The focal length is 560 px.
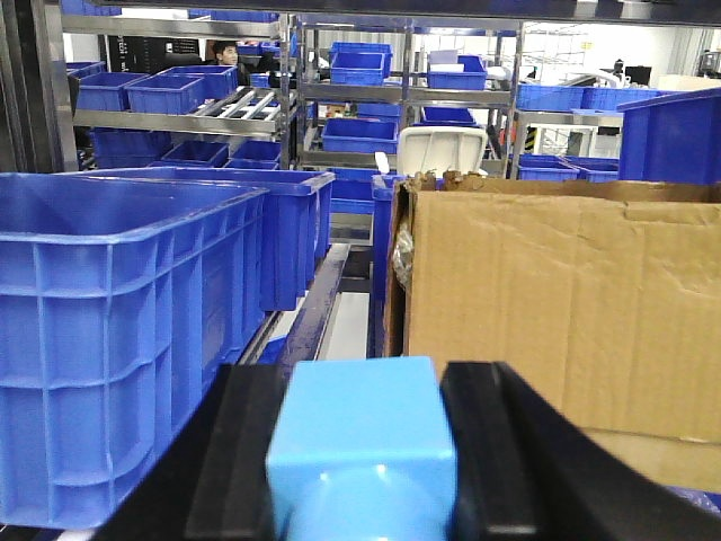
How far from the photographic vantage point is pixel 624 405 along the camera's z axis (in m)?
0.376

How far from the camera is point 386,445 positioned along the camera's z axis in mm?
87

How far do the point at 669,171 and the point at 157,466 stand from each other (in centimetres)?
97.5

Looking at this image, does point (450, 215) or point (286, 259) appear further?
point (286, 259)

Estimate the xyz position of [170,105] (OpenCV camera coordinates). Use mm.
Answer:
(-917, -714, 2713)

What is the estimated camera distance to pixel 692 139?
2.739 feet

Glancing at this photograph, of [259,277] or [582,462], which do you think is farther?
[259,277]

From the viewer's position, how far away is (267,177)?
3.037 ft

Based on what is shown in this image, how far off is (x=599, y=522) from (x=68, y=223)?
0.727 meters

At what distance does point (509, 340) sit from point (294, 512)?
320 millimetres

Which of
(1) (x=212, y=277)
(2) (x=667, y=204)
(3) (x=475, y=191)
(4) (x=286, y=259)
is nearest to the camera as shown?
(2) (x=667, y=204)

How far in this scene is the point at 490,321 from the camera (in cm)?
38.2

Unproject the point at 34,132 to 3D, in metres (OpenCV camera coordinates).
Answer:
(-0.521, -0.193, 0.900)

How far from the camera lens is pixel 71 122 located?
3.051ft

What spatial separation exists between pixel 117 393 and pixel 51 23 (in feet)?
2.597

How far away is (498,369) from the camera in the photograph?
0.109 m

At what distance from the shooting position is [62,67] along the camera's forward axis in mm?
884

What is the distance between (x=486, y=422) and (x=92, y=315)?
0.818 ft

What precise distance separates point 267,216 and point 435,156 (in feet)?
5.936

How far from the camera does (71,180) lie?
0.669m

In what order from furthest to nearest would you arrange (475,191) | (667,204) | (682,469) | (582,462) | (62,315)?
(475,191) > (682,469) > (667,204) > (62,315) > (582,462)

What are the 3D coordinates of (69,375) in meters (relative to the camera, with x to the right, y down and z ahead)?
(-0.152, 0.064, 0.294)

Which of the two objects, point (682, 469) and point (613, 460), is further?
point (682, 469)
